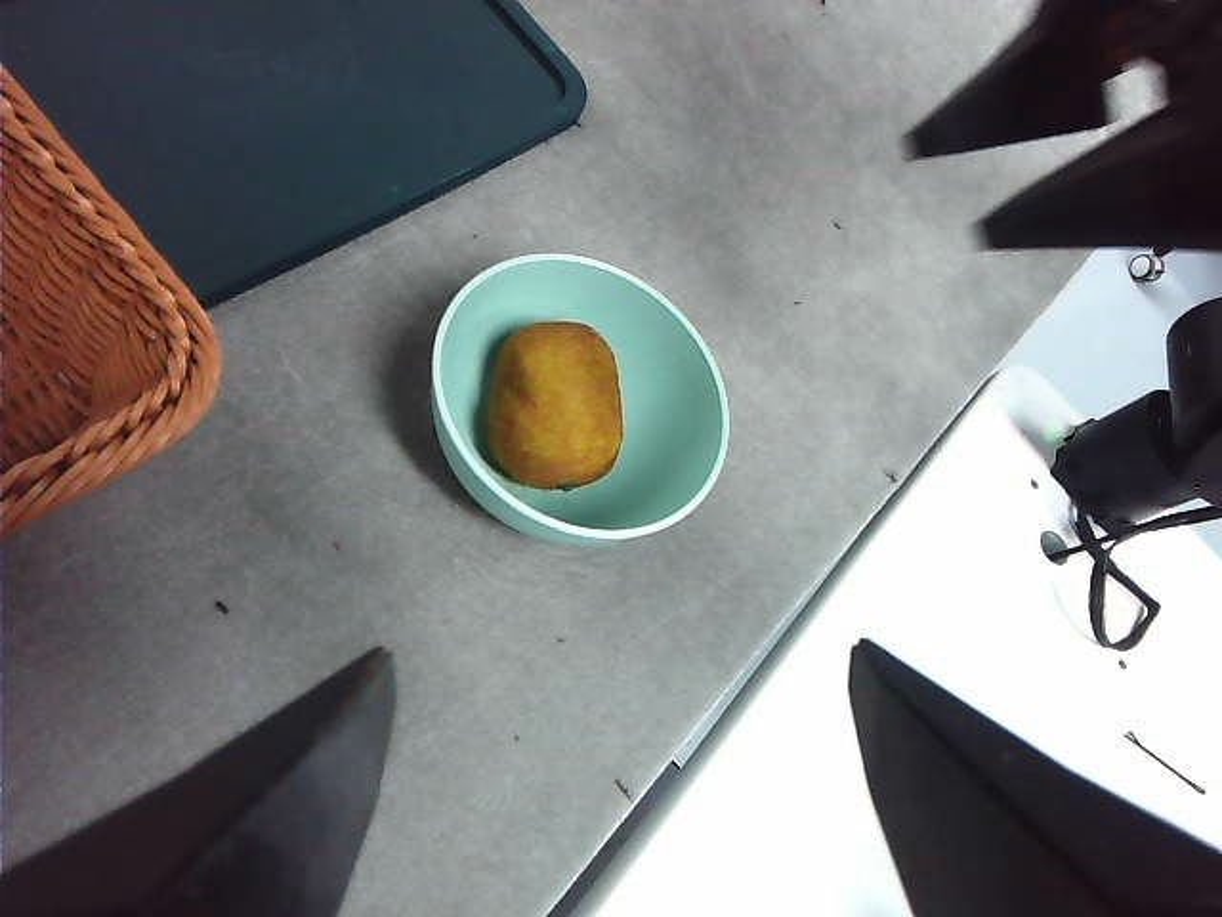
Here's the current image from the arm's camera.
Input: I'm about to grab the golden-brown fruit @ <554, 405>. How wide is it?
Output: About 52 mm across.
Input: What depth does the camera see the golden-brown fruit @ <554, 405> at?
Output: Looks like 338 mm.
